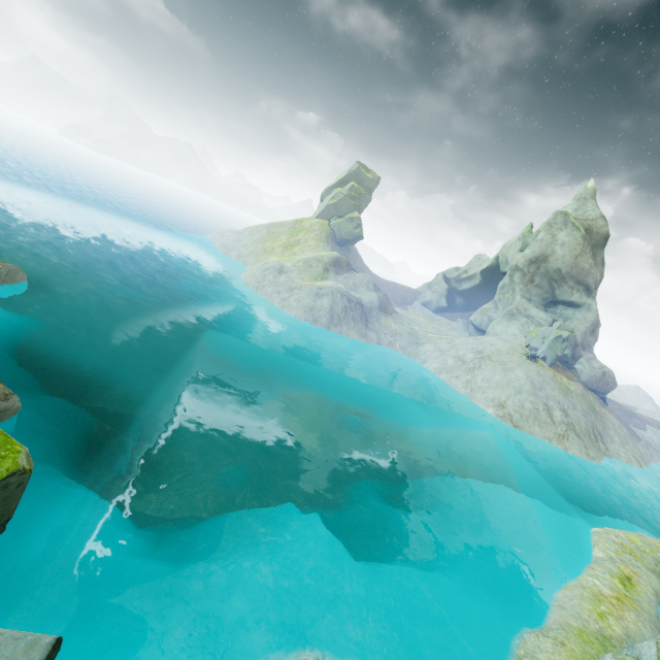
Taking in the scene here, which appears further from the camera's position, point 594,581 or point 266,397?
point 266,397

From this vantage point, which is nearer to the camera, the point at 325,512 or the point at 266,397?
the point at 325,512

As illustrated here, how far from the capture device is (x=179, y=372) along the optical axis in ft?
104

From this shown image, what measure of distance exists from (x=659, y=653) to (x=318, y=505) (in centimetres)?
1483

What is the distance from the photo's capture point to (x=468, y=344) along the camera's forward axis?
4406cm

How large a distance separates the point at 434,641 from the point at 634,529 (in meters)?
23.0

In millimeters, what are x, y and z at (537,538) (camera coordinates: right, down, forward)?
(12210, 12271, 19391)

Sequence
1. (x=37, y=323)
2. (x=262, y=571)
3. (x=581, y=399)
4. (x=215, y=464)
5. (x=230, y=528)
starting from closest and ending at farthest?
(x=262, y=571)
(x=230, y=528)
(x=215, y=464)
(x=37, y=323)
(x=581, y=399)

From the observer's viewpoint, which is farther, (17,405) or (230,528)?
(230,528)

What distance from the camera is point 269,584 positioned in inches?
418

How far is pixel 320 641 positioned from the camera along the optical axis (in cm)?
962

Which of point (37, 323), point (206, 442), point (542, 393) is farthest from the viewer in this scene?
point (542, 393)

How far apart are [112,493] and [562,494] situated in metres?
36.6

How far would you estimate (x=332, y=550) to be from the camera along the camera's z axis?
41.5 ft

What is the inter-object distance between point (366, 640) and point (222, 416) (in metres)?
21.4

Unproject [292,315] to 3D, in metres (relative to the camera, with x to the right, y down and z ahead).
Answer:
(-4.51, -1.79, 39.56)

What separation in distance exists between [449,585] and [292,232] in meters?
59.6

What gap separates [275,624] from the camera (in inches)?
380

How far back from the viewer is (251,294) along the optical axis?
43062mm

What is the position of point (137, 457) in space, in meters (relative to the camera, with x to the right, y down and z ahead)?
(-11.82, 7.83, 20.28)

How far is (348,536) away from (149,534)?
972 cm

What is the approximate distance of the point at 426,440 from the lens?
3112 centimetres

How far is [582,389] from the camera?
1636 inches
